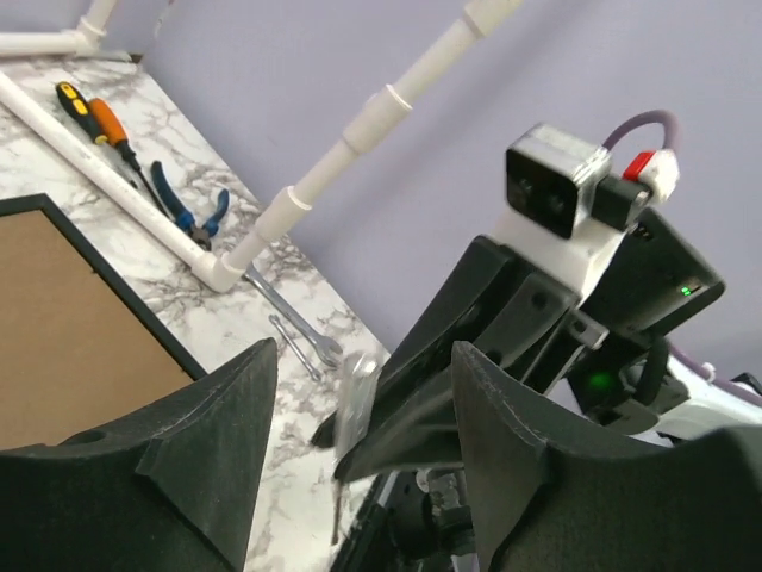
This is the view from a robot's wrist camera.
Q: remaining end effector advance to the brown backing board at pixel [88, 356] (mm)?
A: approximately 137 mm
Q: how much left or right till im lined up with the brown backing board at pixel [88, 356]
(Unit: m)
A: 0.255 m left
